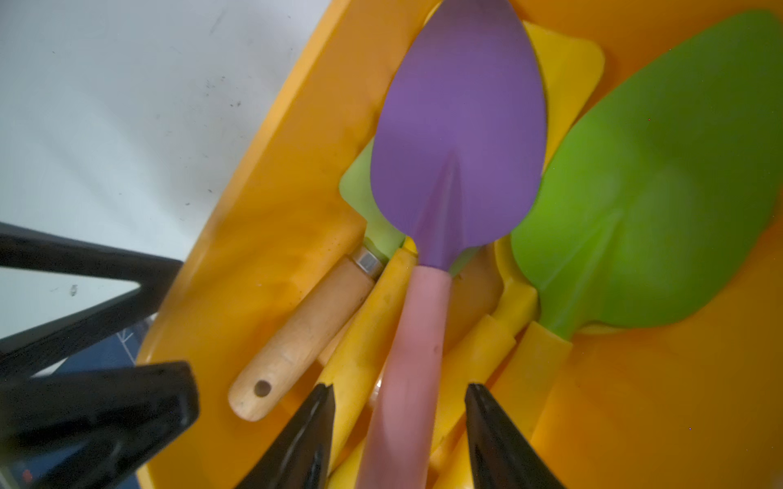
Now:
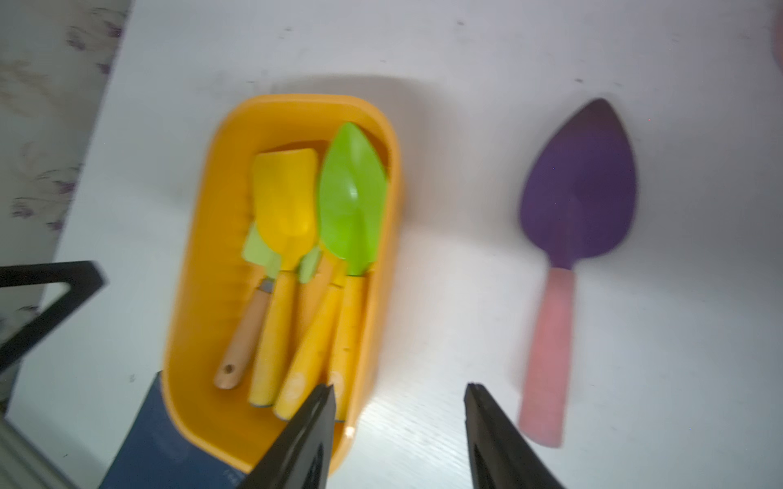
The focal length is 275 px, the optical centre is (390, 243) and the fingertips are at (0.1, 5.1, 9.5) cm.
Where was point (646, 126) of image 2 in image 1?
out of view
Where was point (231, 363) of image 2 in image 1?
[268, 378]
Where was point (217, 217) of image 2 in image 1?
[329, 97]
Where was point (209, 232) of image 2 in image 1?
[307, 122]
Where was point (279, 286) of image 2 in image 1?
[389, 274]
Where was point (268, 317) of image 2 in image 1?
[358, 322]
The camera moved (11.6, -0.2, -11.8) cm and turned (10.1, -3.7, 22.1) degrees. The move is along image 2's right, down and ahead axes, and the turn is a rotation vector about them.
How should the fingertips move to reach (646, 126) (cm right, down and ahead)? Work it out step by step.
Match in image 1: out of view, so can't triangulate
Estimated depth: about 19.4 cm
Right of the camera: about 18.1 cm
Down from the camera: about -7.7 cm
Offset = (right, down, depth) - fingertips = (18.1, -7.7, 19.4) - (0.1, 5.1, 9.5) = (18.0, -12.8, 9.9) cm
If I closed now, would that point be between the fingertips? no
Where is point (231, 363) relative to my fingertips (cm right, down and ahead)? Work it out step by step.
Match in image 1: (268, 378)
Lens distortion: small
Corrected for the turn = (268, 378) rotated by (-10.1, 3.7, -22.1) degrees = (350, 478)
Shift in x = 350 - 231 = 119 px
Pixels from centre = 350 - 390 = -40 px
Depth = (focal length * move right - pixels from centre * move ahead) / shift = (275 * 11.6 - (-40) * (-11.8)) / 119 = (3190 - 472) / 119 = 2718 / 119 = 22.8 cm
Right of the camera: about -13.2 cm
Down from the camera: about 9.3 cm
Offset = (right, down, depth) - fingertips = (-13.2, 9.3, 22.8) - (0.1, 5.1, 9.5) = (-13.3, 4.2, 13.3) cm
If I closed now, would that point be between the fingertips? no
